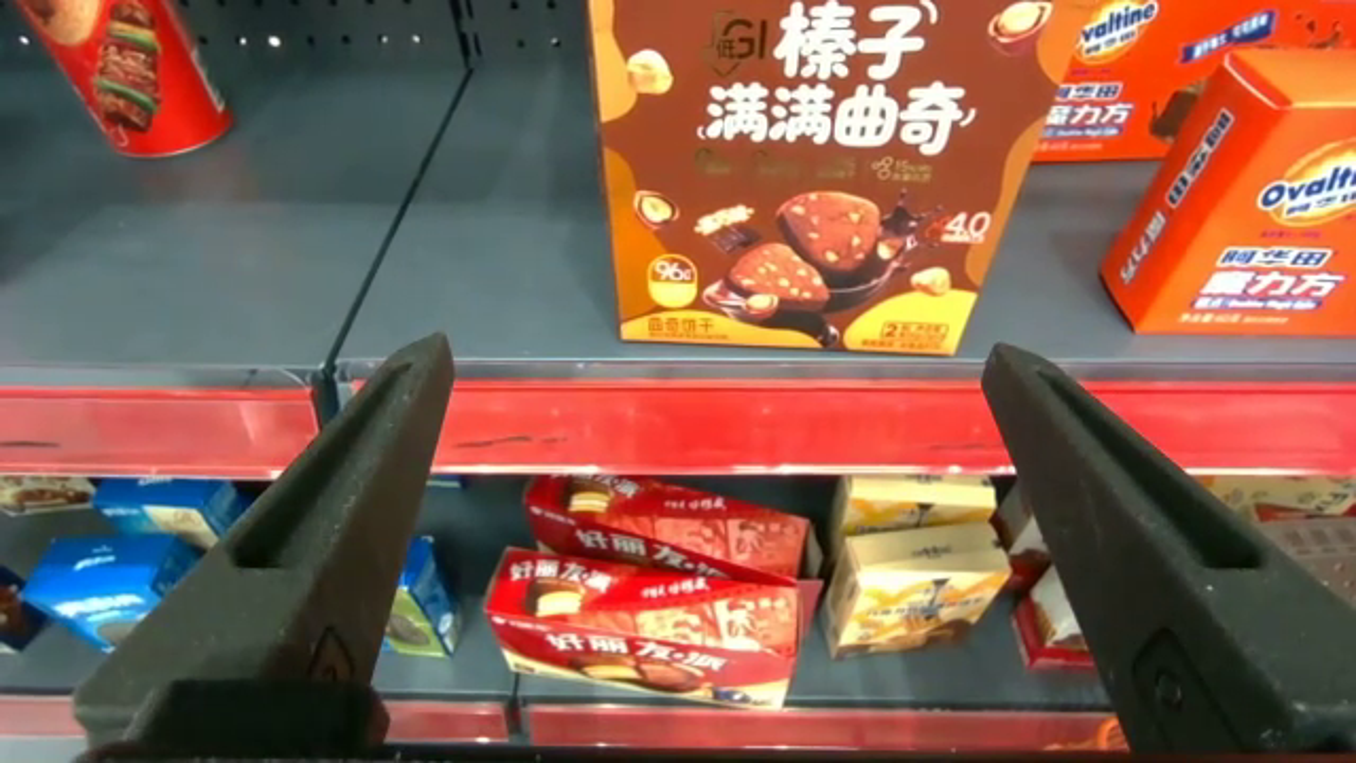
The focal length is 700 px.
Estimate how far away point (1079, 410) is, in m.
0.101
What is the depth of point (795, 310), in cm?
26.2
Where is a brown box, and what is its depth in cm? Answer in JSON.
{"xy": [816, 172], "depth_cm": 21.8}
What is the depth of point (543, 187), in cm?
37.4
